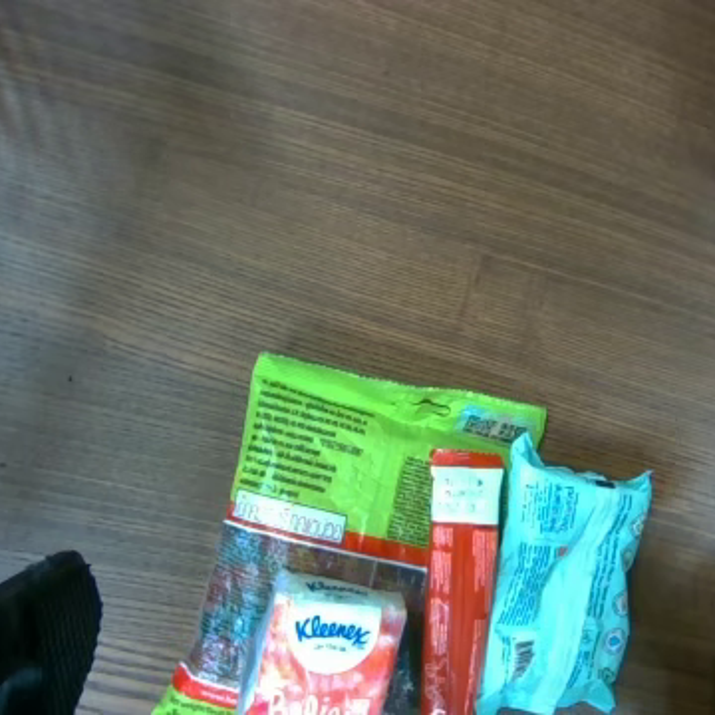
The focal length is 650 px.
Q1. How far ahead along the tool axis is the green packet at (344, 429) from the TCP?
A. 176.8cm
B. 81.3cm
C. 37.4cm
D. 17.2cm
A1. D. 17.2cm

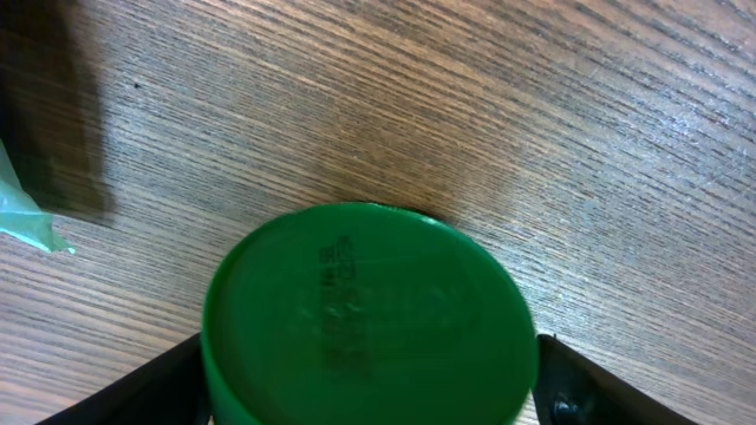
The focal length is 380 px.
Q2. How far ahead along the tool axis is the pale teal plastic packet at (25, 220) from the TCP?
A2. 1.5cm

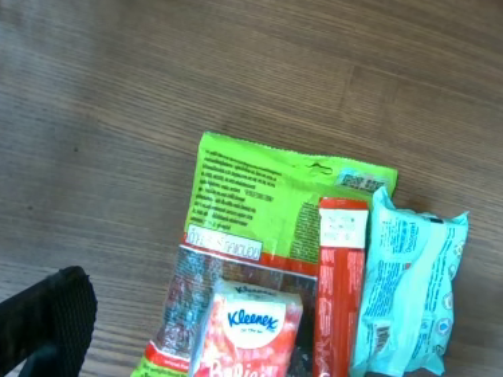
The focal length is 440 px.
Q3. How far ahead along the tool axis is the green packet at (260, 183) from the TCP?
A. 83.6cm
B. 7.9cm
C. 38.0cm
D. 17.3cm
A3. D. 17.3cm

